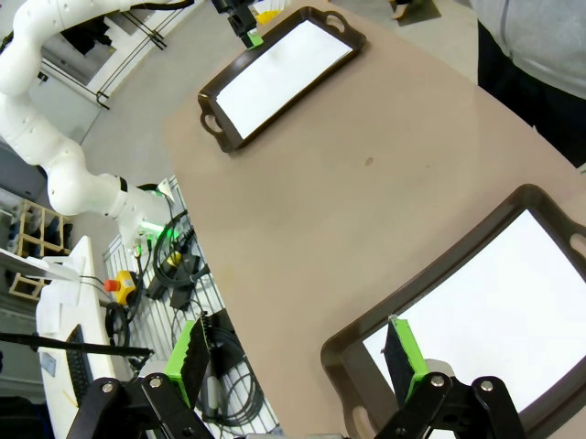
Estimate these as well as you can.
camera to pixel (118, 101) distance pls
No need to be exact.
Approx. 3308mm.
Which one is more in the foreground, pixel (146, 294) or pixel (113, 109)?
Pixel (146, 294).
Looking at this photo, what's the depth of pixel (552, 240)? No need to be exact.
Approx. 346mm.
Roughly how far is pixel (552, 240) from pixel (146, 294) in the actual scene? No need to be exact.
Approx. 949mm.
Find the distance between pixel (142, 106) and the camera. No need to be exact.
Approx. 2884mm.
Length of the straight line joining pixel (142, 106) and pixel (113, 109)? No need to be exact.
Approx. 810mm.
